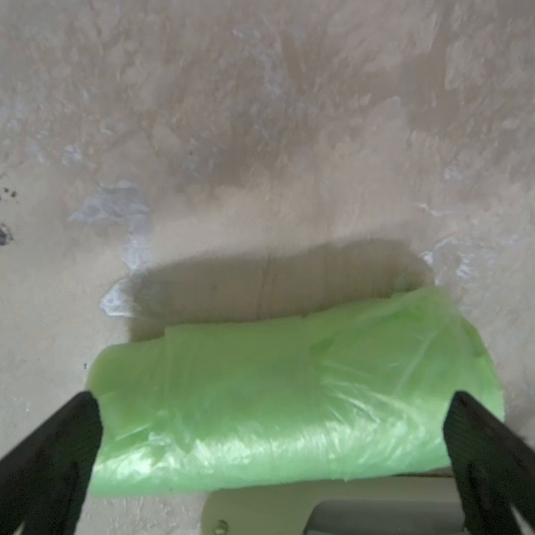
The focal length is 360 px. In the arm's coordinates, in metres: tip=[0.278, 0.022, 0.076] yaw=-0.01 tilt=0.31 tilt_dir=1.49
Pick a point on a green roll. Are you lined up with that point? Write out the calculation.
Green roll: at (315, 397)
Going straight down, the gripper lands at: (271, 347)
Error right in the picture ≈ 0.015 m
Error up in the picture ≈ -0.011 m
Picture right, in the arm's axes = (cos(yaw), sin(yaw)) = (cos(-0.01), sin(-0.01)) = (1.000, -0.010)
Picture up, in the arm's axes = (-sin(yaw), cos(yaw)) = (0.010, 1.000)
Move = error right * picture right + error up * picture up = 0.015 * (1.000, -0.010) + (-0.011) * (0.010, 1.000) = (0.015, -0.011) m
New position = tip + move = (0.278, 0.022) + (0.015, -0.011) = (0.293, 0.011) m
Length of the move = sqrt(0.015^2 + (-0.011)^2) = 0.019 m
Lined up (within 0.02 m)? 0.019 < 0.02, so yes
